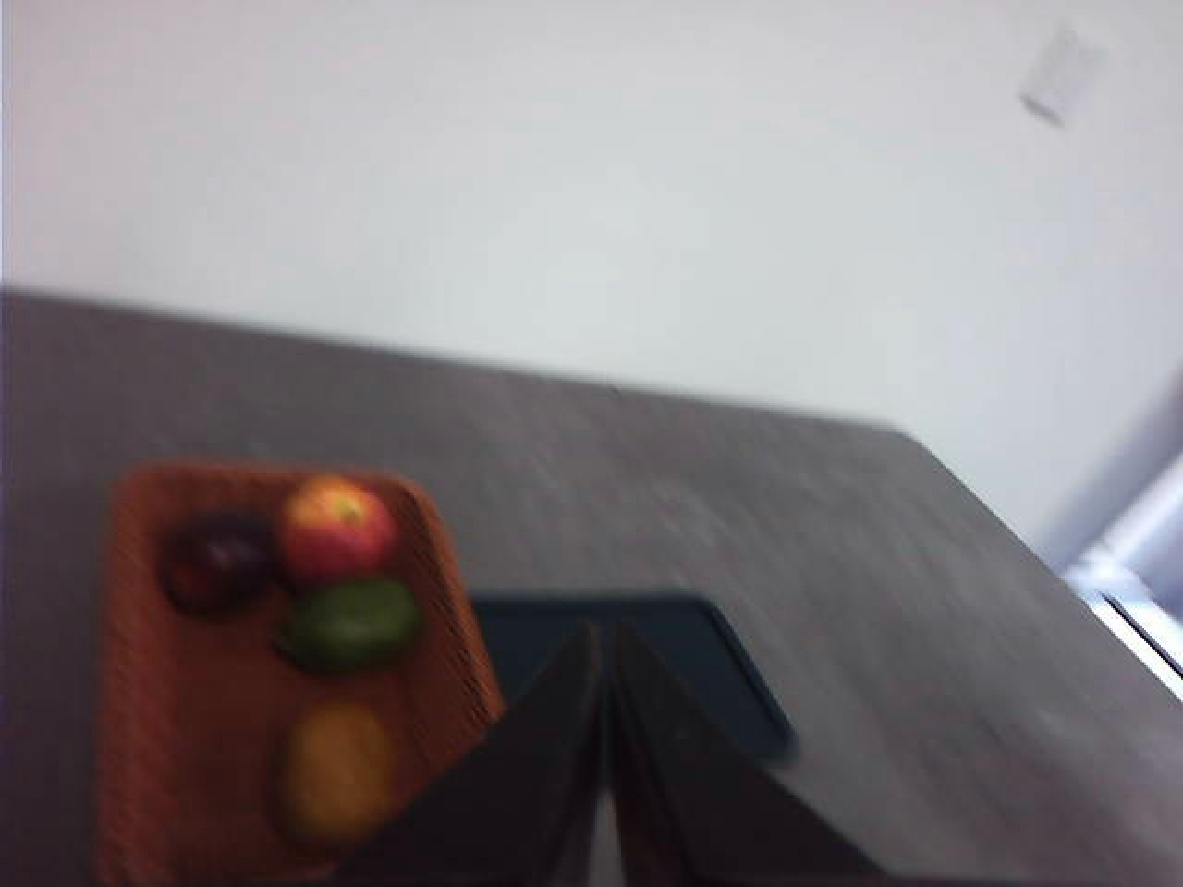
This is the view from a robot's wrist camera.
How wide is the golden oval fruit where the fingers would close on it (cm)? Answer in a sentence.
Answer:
Measured across, the golden oval fruit comes to 5.7 cm.
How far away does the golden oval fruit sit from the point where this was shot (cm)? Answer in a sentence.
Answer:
In this image, the depth of the golden oval fruit is roughly 41.1 cm.
